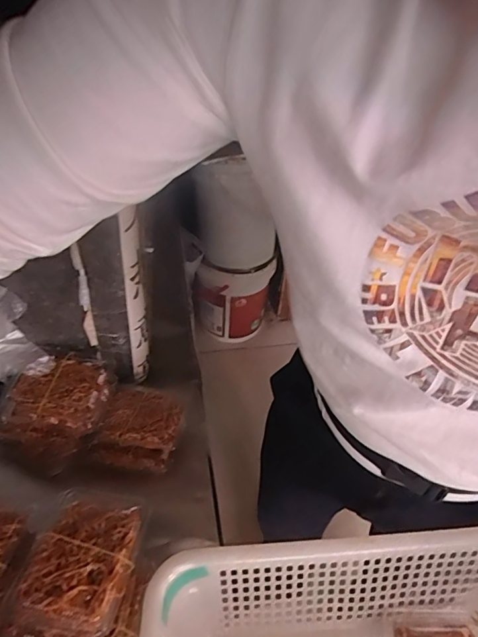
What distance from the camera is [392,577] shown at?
407mm

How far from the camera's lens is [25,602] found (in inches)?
14.01

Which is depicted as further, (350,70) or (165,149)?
(165,149)

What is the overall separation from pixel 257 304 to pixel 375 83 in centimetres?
162.6

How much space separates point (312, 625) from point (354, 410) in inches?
9.05

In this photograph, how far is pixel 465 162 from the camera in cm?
17.4

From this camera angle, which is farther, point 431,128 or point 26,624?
point 26,624

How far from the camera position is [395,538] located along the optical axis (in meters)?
0.398

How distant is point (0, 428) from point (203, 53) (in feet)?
1.693

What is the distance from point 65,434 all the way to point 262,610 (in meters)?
0.307

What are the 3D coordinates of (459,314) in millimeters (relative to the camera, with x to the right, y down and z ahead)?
(132, -3, 262)

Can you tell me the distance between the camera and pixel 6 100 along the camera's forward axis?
201 mm

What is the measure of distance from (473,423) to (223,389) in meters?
1.234

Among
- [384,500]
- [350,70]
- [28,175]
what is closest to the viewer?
[350,70]

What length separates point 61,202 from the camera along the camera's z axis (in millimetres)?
228

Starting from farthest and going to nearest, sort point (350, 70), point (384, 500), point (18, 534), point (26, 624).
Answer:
point (384, 500) → point (18, 534) → point (26, 624) → point (350, 70)

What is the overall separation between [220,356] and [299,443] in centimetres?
112.1

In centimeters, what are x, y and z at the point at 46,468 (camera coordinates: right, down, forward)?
(-24.4, 19.0, 55.6)

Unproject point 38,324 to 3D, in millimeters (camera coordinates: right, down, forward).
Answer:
(-255, 7, 558)

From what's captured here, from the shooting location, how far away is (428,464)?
37.0 cm

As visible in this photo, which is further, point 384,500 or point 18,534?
point 384,500

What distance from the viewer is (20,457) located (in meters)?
0.548

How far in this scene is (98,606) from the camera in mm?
356
